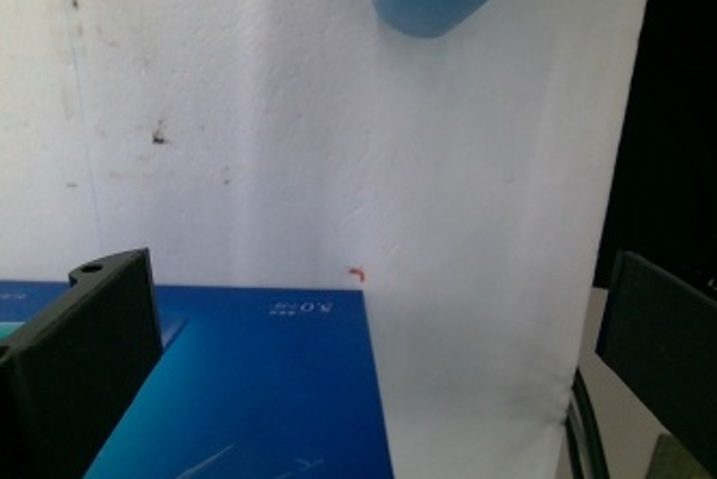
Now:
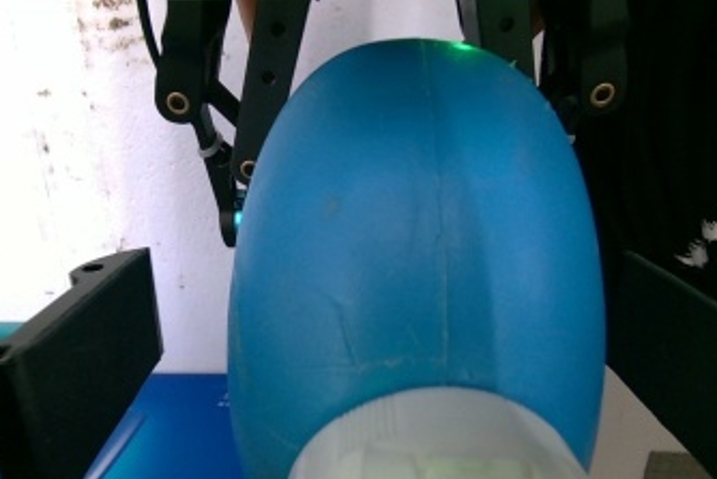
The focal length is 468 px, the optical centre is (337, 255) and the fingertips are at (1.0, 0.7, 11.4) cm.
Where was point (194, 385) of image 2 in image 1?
[238, 295]
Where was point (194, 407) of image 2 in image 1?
[242, 314]
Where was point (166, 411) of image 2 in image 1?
[211, 316]
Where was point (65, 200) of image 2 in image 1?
[95, 70]
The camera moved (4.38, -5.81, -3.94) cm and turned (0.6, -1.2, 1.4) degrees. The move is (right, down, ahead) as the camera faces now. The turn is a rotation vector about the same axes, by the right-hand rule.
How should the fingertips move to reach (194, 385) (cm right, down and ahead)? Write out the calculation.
In image 1: (238, 295)
Lens distortion: small
Without the rotation = (238, 295) rotated by (-0.6, 1.2, -1.4) degrees = (249, 302)
Parallax in y = 302 - 385 = -83 px
Pixels from centre = 302 - 255 = 47 px
Depth = (focal length × move down - pixels from centre × move ahead) / parallax = (468 × (-5.81) - 47 × (-3.94)) / (-83) = (-2719.08 - (-185.18)) / (-83) = -2533.9 / (-83) = 30.5 cm
Right of the camera = (x - centre x) × depth / focal length = (194 - 337) × 30.5 / 468 = -9.3 cm
Down from the camera = (y - centre y) × depth / focal length = (385 - 255) × 30.5 / 468 = 8.5 cm
From the fingertips = (right, down, depth) - fingertips = (-9.3, 8.5, 30.5) - (1.0, 0.7, 11.4) = (-10.3, 7.8, 19.1) cm
Between the fingers? no
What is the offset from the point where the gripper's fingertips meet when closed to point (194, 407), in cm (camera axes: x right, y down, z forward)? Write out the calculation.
In image 1: (242, 314)
Lens distortion: small
Without the rotation = (242, 314) rotated by (-0.6, 1.2, -1.4) degrees = (254, 321)
Parallax in y = 321 - 407 = -86 px
Pixels from centre = 321 - 255 = 66 px
Depth = (focal length × move down - pixels from centre × move ahead) / parallax = (468 × (-5.81) - 66 × (-3.94)) / (-86) = (-2719.08 - (-260.04)) / (-86) = -2459.04 / (-86) = 28.6 cm
Right of the camera = (x - centre x) × depth / focal length = (194 - 337) × 28.6 / 468 = -8.7 cm
Down from the camera = (y - centre y) × depth / focal length = (407 - 255) × 28.6 / 468 = 9.3 cm
From the fingertips = (right, down, depth) - fingertips = (-8.7, 9.3, 28.6) - (1.0, 0.7, 11.4) = (-9.7, 8.6, 17.2) cm
Between the fingers? no
